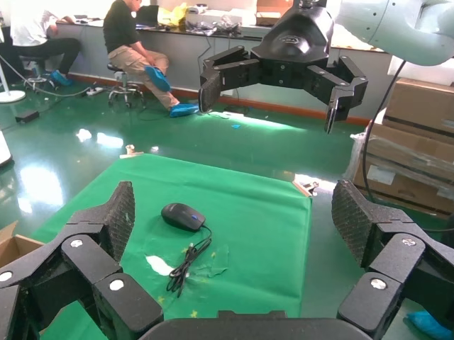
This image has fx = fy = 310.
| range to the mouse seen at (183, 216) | 72 centimeters. |
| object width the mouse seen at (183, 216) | 6 centimeters. |
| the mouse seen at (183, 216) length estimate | 10 centimeters. |
